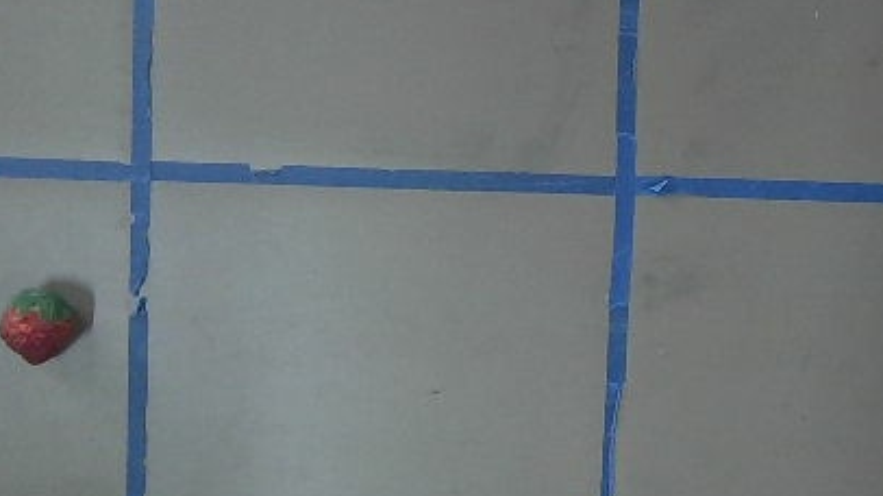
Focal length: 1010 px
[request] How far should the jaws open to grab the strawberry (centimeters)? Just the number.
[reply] 3.1
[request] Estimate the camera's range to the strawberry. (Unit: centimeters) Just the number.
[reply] 48.1
